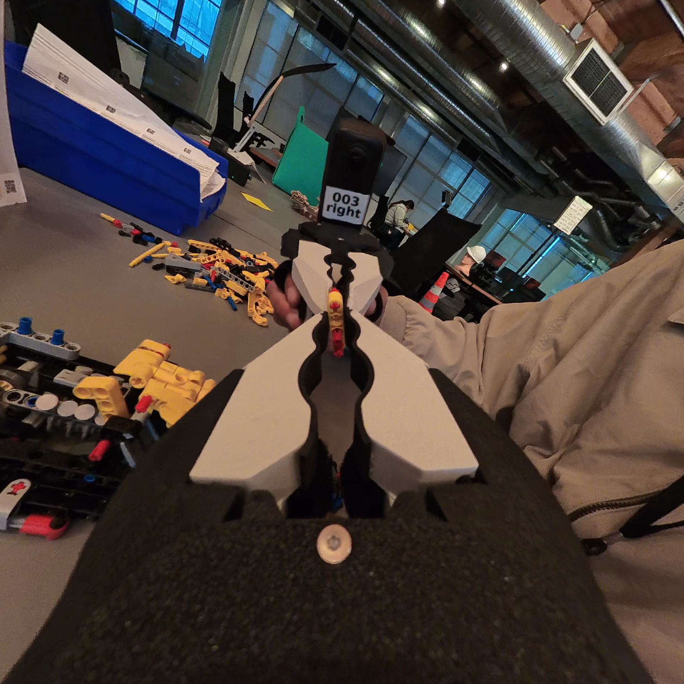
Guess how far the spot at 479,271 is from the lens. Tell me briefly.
From where the picture was taken, the spot at 479,271 is about 3450 mm away.

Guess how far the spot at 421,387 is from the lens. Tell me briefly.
From where the picture was taken, the spot at 421,387 is about 89 mm away.

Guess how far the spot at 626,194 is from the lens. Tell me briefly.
From where the picture was taken, the spot at 626,194 is about 4137 mm away.

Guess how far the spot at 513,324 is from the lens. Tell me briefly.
From where the picture was taken, the spot at 513,324 is about 414 mm away.

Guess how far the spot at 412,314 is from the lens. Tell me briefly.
From where the picture was taken, the spot at 412,314 is about 402 mm away.

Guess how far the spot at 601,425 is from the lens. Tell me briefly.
From where the picture was taken, the spot at 601,425 is about 299 mm away.

